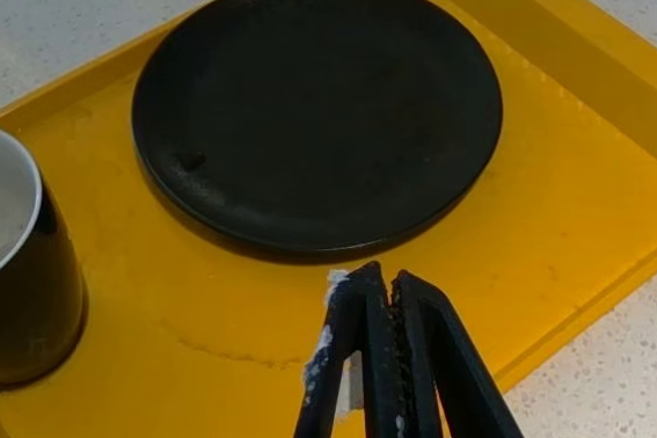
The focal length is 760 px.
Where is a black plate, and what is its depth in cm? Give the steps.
Location: (320, 96)
Opposite edges: (132, 117), (501, 117)
Apparent size = 501 - 132 = 369 px
Actual size ≈ 20.0 cm
Depth = focal length · actual size / apparent size = 760 · 20.0 / 369 = 41.2 cm
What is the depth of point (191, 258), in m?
0.38
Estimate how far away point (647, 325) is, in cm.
36.7
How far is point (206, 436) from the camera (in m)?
0.34
